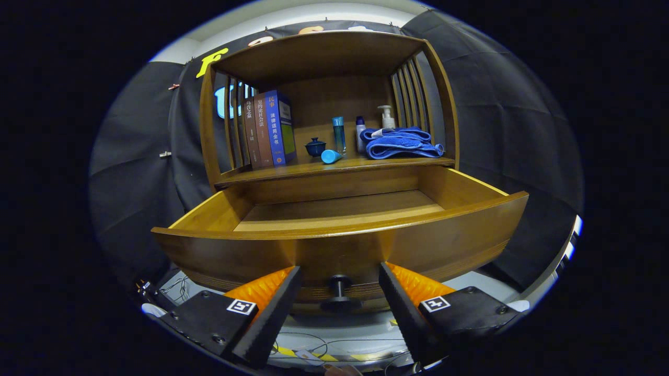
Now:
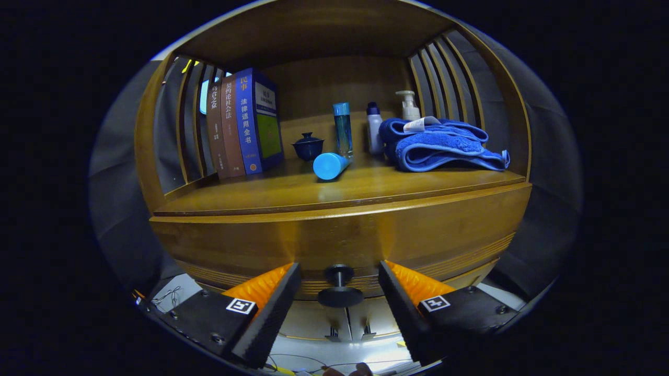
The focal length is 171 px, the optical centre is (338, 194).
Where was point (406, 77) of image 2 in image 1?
[388, 91]
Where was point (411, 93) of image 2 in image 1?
[388, 107]
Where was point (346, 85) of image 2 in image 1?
[342, 101]
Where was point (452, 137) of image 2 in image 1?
[399, 138]
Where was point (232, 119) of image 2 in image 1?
[264, 127]
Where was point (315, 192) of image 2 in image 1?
[322, 167]
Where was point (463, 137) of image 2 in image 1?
[407, 138]
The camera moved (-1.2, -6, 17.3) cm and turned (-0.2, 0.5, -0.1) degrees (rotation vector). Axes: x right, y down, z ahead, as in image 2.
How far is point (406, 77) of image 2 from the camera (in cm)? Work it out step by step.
Same point in image 1: (388, 91)
Lens distortion: too large to triangulate
Depth by eye ≈ 35.8 cm
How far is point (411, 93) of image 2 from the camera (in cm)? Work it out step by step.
Same point in image 1: (388, 107)
Lens distortion: too large to triangulate
Depth by eye ≈ 31.3 cm
